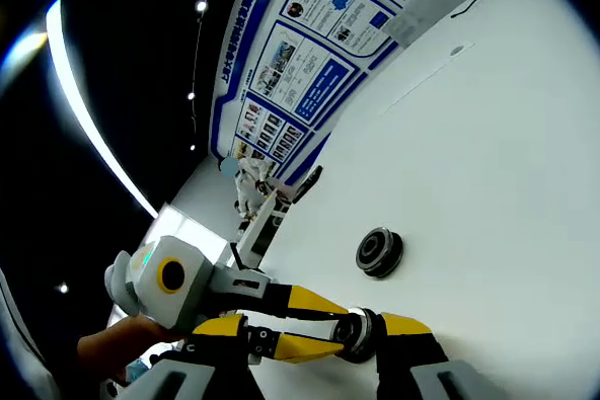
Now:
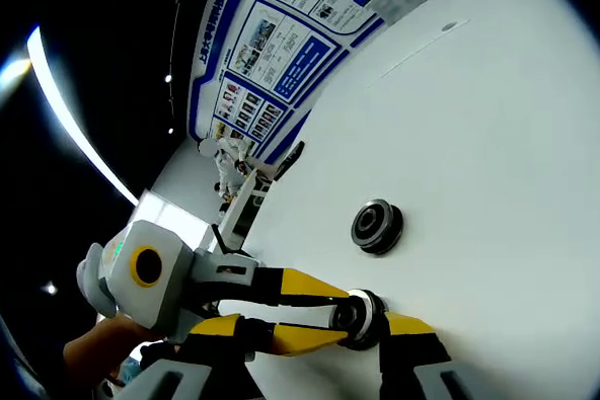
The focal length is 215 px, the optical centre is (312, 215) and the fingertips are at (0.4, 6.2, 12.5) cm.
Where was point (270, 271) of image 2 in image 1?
[280, 287]
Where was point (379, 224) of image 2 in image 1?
[380, 249]
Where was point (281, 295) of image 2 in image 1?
[288, 308]
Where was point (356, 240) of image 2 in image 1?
[359, 264]
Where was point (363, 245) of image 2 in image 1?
[365, 269]
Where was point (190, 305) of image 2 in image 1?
[206, 312]
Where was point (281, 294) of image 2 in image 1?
[288, 307]
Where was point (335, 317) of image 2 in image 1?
[336, 331]
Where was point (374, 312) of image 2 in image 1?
[369, 328]
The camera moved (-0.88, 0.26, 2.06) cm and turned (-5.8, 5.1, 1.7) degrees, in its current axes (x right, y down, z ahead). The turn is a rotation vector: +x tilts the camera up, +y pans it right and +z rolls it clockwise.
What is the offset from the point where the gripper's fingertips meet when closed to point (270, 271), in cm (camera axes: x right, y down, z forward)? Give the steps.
Same point in image 1: (280, 287)
Lens distortion: small
Corrected for the turn = (280, 287) rotated by (5.8, -5.1, -1.7) degrees = (263, 266)
Disparity in x = 263 - 270 = -7 px, too small to triangulate
Depth by eye ~ 14.6 cm
Right of the camera ~ -3.0 cm
Down from the camera ~ 4.0 cm
Offset = (right, down, depth) - fingertips = (-3.0, 4.0, 14.6) - (0.4, 6.2, 12.5) = (-3.4, -2.2, 2.1) cm
Between the fingers? no
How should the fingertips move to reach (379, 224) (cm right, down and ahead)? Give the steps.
Same point in image 1: (380, 249)
Lens distortion: small
Corrected for the turn = (380, 249) rotated by (5.8, -5.1, -1.7) degrees = (360, 225)
Disparity in x = 360 - 379 = -19 px
Pixels from centre = 360 - 312 = 48 px
Depth = (focal length * move right - pixels from centre * move ahead) / disparity = (215 * (-0.88) - 48 * 2.06) / (-19) = (-189.2 - 98.88) / (-19) = -288.08 / (-19) = 15.2 cm
Right of the camera ~ 4.9 cm
Down from the camera ~ 0.6 cm
Offset = (right, down, depth) - fingertips = (4.9, 0.6, 15.2) - (0.4, 6.2, 12.5) = (4.5, -5.6, 2.7) cm
Between the fingers? no
